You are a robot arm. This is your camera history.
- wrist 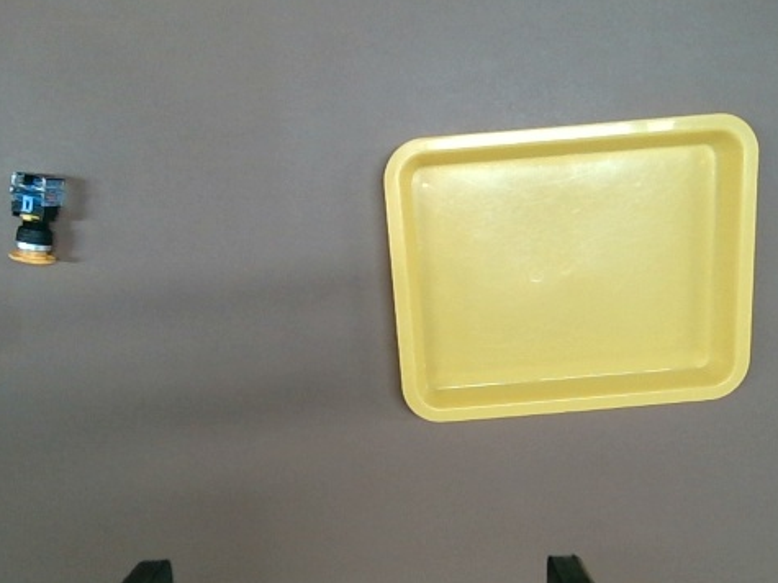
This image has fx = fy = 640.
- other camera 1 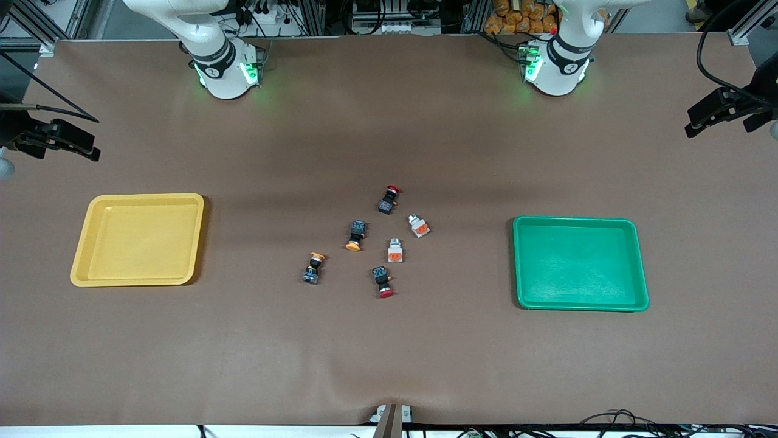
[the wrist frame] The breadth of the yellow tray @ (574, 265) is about 333 millimeters.
